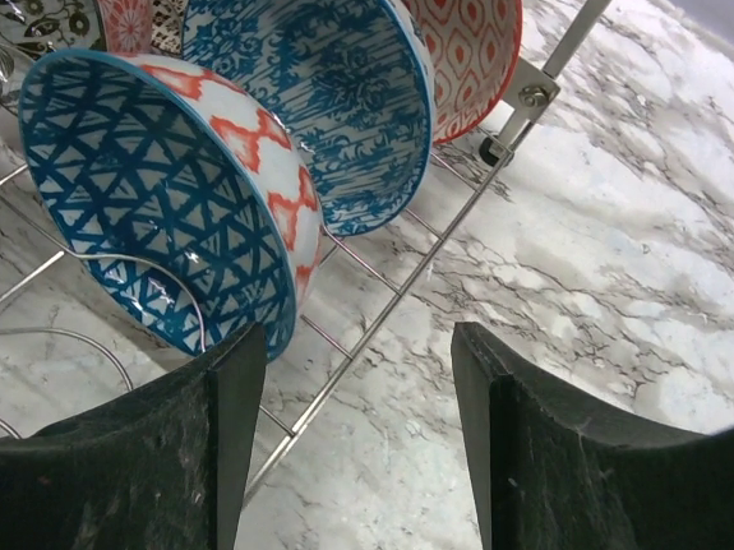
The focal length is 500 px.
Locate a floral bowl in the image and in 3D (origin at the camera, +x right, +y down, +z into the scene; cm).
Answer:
(317, 88), at (-2.4, -9.1, 24.5)

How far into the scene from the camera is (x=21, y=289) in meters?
0.235

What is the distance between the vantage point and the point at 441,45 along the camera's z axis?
27.8cm

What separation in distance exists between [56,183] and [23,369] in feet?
0.283

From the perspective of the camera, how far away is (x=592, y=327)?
30.1cm

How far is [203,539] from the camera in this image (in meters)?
0.095

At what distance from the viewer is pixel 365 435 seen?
24.3 centimetres

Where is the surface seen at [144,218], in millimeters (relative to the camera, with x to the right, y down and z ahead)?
(-92, -23, 210)

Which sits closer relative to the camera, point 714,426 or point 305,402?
point 305,402

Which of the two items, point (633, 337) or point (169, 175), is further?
point (633, 337)

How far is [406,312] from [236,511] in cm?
17.0

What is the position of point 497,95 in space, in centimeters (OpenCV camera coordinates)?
(6.4, -8.9, 24.4)

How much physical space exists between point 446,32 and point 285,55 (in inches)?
3.71

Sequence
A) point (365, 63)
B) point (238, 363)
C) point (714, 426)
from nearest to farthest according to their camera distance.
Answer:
point (238, 363) < point (365, 63) < point (714, 426)

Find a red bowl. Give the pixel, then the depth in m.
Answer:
(465, 26), 0.261 m

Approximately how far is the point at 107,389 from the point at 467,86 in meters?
0.236

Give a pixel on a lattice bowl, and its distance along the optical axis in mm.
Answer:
(139, 179), 202 mm

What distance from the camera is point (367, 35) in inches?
8.57

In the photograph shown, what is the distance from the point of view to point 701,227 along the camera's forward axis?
1.182 ft

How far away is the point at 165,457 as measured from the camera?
0.078m
